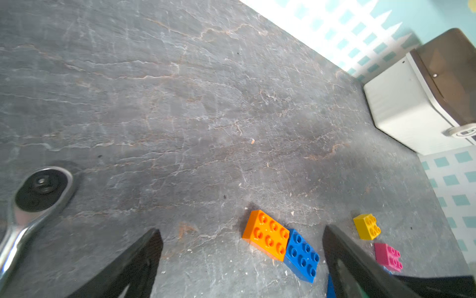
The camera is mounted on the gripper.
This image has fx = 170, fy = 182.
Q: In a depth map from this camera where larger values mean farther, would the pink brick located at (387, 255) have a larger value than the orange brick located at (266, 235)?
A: yes
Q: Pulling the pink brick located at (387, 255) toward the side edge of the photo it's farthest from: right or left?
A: left
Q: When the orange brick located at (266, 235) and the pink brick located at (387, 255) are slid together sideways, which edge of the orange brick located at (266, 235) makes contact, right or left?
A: right
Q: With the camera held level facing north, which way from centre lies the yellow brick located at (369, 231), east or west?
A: east
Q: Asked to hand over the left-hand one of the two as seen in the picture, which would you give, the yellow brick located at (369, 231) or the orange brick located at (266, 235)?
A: the orange brick
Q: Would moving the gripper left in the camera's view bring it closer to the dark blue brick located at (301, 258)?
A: no
